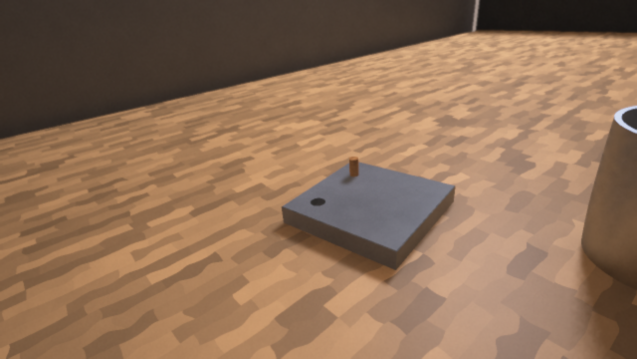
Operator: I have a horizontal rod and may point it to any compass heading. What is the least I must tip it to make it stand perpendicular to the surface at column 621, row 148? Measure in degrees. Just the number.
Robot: 0
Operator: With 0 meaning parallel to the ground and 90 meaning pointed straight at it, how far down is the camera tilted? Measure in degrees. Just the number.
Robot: 27
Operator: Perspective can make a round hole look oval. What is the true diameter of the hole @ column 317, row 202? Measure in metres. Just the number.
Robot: 0.01
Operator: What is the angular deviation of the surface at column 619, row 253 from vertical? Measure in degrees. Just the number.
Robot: 4
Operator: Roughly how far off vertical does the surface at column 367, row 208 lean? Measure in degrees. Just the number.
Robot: 90
